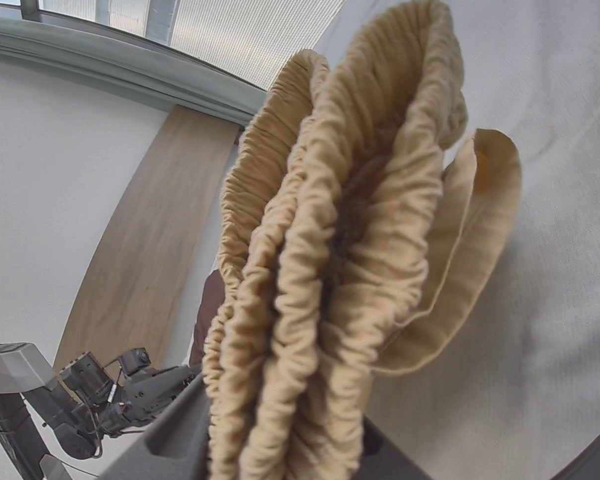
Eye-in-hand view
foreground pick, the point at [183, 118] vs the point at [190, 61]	point at [190, 61]
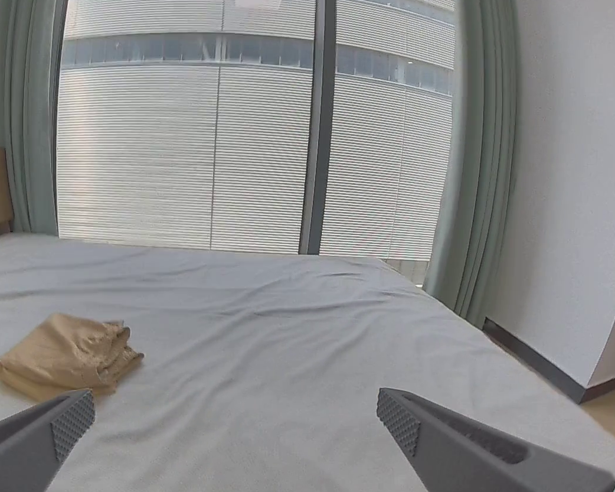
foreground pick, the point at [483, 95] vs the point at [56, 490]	point at [56, 490]
